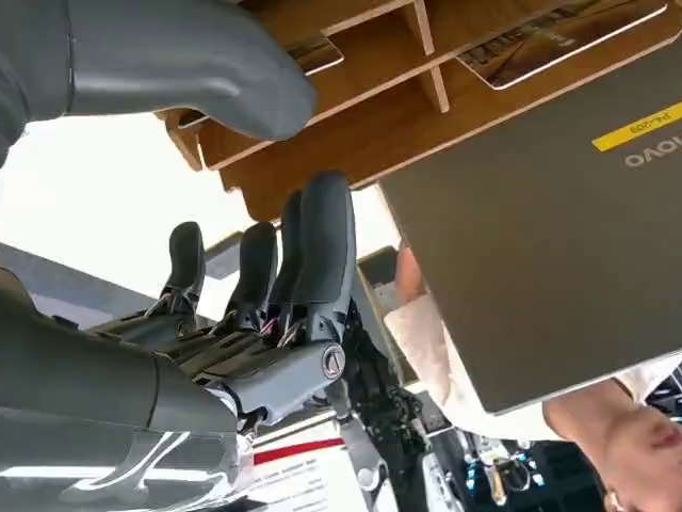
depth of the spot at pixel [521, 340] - 11 inches
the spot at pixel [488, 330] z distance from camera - 11 inches
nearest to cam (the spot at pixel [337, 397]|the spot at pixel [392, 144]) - The spot at pixel [392, 144]
